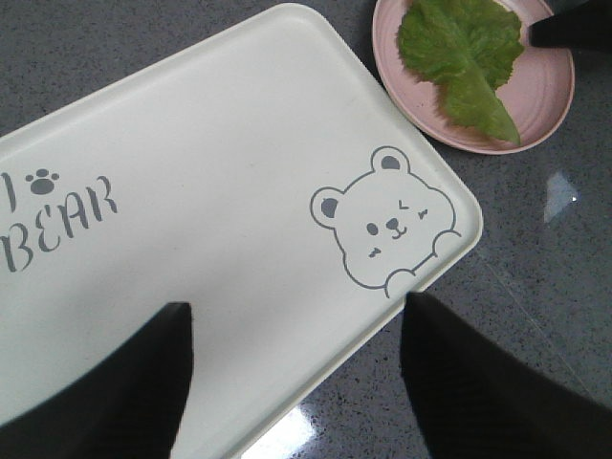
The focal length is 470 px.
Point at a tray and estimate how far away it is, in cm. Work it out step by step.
Position in the image: (245, 181)
Opposite edges: (67, 107), (306, 393)
Size in pixels = √((306 - 67)² + (393 - 107)²) = 373 px
True size ≈ 26.9 cm
Depth = focal length · true size / size in pixels = 470 · 26.9 / 373 = 33.9 cm
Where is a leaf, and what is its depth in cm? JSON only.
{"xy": [462, 45], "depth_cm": 43.8}
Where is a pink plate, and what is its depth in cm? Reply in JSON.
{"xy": [536, 96], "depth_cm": 45.8}
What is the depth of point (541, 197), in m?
0.432
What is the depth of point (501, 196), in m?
0.422
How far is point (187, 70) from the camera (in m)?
0.387
